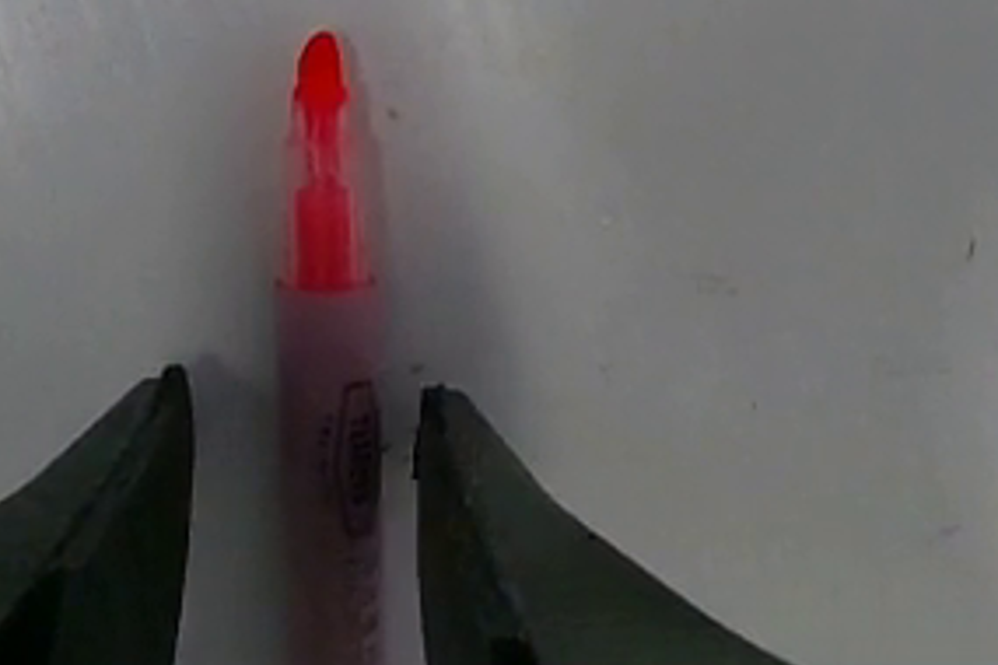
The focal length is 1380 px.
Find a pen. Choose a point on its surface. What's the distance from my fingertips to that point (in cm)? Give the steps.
Where the fingertips would meet: pixel (304, 413), depth ≈ 14.9 cm
Pen: pixel (330, 292), depth ≈ 14.8 cm
Forward = object depth - fingertip depth = 14.8 - 14.9 = -0.1 cm
Right of the fingertips ≈ 0.3 cm
Down from the fingertips ≈ -1.3 cm
Distance = √(forward² + right² + down²) = √((-0.1)² + 0.3² + (-1.3)²) = 1.3 cm
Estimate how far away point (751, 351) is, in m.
0.158
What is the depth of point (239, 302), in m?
0.152
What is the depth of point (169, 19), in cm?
14.5
